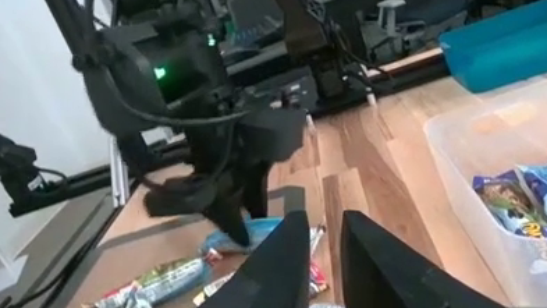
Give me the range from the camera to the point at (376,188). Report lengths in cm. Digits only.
49.0
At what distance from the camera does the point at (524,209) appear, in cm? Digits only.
33.0
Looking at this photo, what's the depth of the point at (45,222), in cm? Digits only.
326.7
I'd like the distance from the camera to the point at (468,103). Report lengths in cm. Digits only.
60.8
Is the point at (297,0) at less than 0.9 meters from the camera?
Yep
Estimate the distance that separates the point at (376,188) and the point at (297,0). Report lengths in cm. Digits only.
30.8
